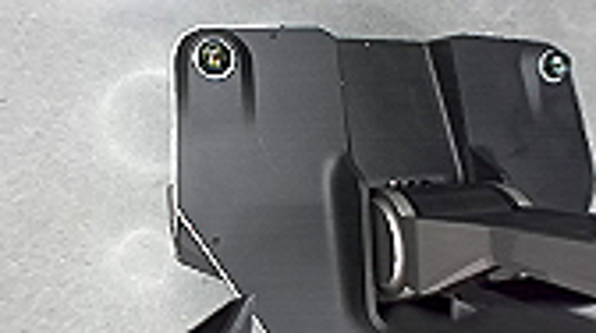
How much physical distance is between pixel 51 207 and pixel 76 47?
336 mm

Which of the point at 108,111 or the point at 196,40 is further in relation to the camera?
the point at 108,111

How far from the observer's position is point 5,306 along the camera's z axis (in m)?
0.626

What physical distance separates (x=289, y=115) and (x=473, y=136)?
285 mm

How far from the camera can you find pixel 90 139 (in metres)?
0.668

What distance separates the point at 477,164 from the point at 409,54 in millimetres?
213

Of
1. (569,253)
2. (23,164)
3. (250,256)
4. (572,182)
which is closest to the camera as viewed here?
(569,253)

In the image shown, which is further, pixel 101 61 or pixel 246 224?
pixel 101 61

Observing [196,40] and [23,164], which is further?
[23,164]

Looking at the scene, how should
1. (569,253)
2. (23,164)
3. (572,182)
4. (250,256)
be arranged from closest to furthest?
(569,253)
(250,256)
(572,182)
(23,164)

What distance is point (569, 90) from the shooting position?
0.542 m

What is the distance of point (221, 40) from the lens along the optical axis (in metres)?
0.418

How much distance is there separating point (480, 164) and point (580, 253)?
29.7 cm

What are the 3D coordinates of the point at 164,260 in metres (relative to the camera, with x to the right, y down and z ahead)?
(-0.281, 0.199, 0.680)

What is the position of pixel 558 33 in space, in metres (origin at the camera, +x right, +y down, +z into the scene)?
(0.752, -0.385, 0.926)

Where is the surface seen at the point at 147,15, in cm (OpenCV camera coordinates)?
(-32.6, -32.7, 69.6)

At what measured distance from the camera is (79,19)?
679mm

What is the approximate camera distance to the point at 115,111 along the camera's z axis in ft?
2.247

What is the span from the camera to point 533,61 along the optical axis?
1.752 feet

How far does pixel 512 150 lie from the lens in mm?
497

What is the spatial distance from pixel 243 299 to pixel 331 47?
417 mm

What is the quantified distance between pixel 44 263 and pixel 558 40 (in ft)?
4.610

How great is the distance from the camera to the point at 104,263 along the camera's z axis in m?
0.664
